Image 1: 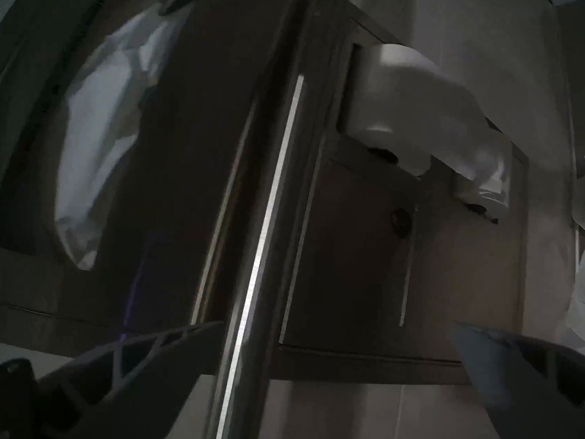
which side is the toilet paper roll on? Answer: right
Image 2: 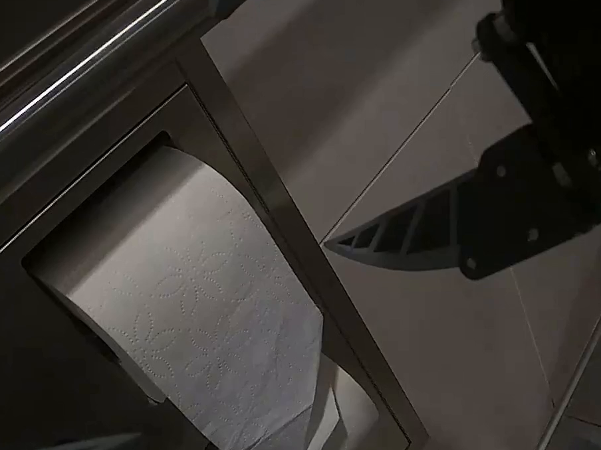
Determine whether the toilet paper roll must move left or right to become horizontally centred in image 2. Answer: right
